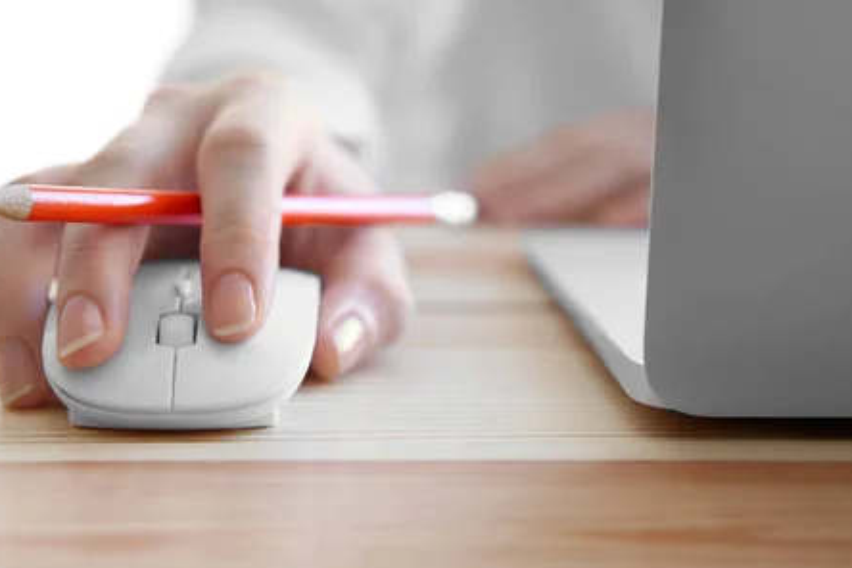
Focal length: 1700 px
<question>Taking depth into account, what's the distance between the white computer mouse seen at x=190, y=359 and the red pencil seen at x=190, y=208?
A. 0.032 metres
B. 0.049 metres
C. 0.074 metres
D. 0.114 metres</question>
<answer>B. 0.049 metres</answer>
